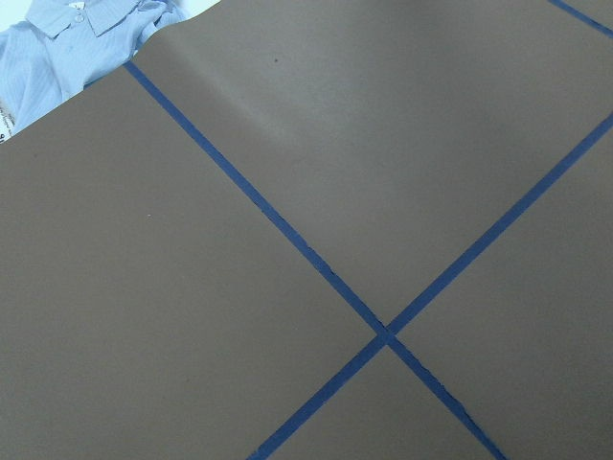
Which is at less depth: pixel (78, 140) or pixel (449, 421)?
Pixel (449, 421) is nearer.
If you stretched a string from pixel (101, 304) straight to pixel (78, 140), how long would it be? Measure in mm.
Approximately 179 millimetres.
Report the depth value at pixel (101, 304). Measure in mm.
I'd estimate 385 millimetres.
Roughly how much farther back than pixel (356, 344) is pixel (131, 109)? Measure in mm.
104 millimetres, approximately.
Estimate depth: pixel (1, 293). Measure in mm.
That's 395 millimetres.
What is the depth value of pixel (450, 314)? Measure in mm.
Close to 364 millimetres.
